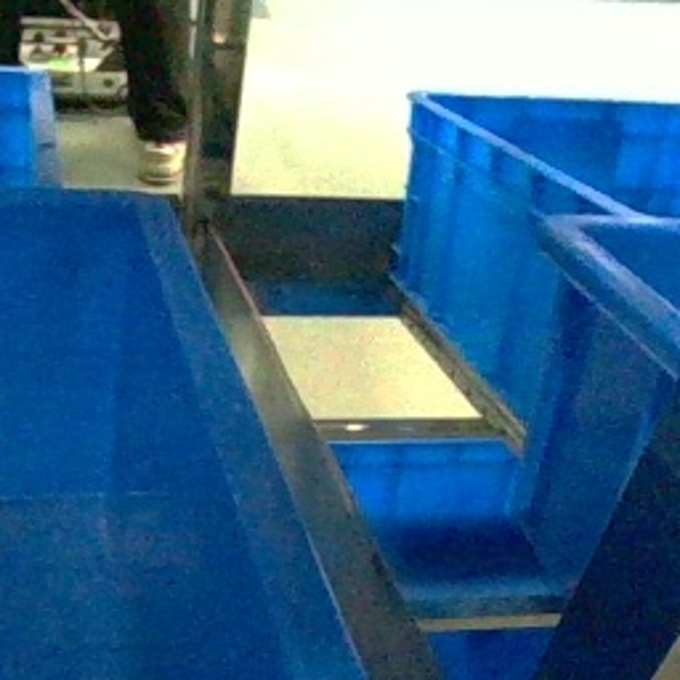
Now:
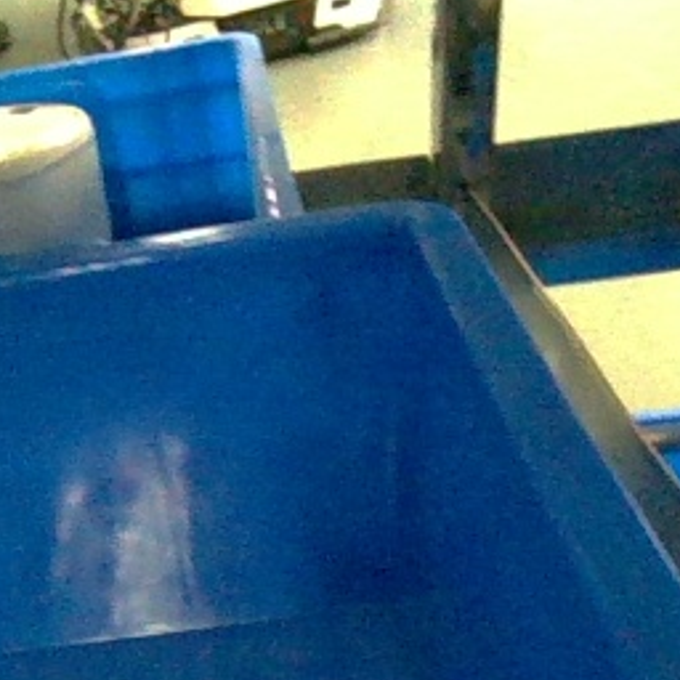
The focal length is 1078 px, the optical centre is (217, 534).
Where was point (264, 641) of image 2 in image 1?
[4, 510]
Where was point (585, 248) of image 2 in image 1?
[296, 288]
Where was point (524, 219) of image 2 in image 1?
[250, 259]
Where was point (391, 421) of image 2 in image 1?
[111, 347]
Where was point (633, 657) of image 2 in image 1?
[205, 409]
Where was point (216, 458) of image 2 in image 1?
out of view
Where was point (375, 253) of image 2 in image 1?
[108, 223]
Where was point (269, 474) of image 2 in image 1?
[20, 378]
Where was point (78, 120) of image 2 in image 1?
out of view
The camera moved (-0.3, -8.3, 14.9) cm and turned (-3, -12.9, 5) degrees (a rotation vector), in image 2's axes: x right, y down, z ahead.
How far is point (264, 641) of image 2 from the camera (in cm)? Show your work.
Match in image 1: (4, 510)
Lens distortion: small
Without the rotation = (4, 510) rotated by (3, 12.9, -5) degrees = (245, 462)
Disparity in y = 462 - 641 = -179 px
Pixels from centre = 462 - 534 = -72 px
Depth = (focal length * move down - pixels from centre * move ahead) / disparity = (1078 * (-8.3) - (-72) * 14.9) / (-179) = (-8947.4 - (-1072.8)) / (-179) = -7874.6 / (-179) = 44.0 cm
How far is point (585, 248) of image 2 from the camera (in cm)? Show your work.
Match in image 1: (296, 288)
Lens distortion: small
Without the rotation = (296, 288) rotated by (3, 12.9, -5) degrees = (525, 199)
Disparity in x = 525 - 585 = -60 px
Pixels from centre = 525 - 217 = 308 px
Depth = (focal length * move right - pixels from centre * move ahead) / disparity = (1078 * (-0.3) - 308 * 14.9) / (-60) = (-323.4 - 4589.2) / (-60) = -4912.6 / (-60) = 81.9 cm
